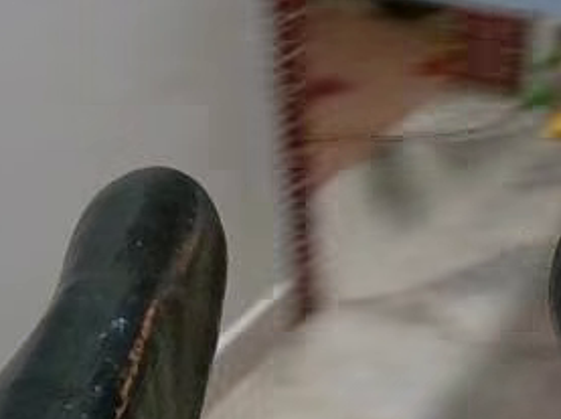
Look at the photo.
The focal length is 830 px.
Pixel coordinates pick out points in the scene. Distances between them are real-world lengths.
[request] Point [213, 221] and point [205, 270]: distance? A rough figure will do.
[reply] My estimate is 10 millimetres.
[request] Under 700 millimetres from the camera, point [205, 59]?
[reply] No
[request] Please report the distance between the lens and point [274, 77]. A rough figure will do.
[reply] It's 1081 millimetres away.
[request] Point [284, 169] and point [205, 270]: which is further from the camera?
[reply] That's point [284, 169].
